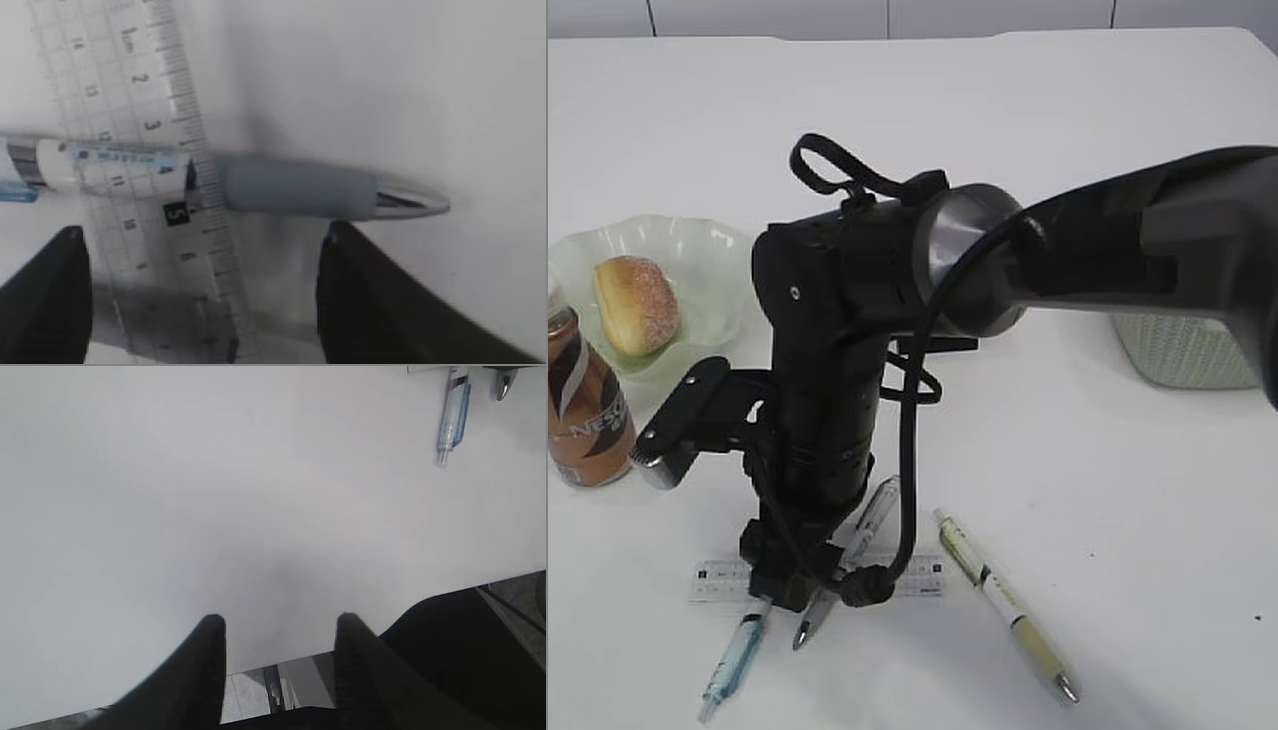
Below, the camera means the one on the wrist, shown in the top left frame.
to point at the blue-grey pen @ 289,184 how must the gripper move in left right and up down right: 0.019 m, up: 0.013 m
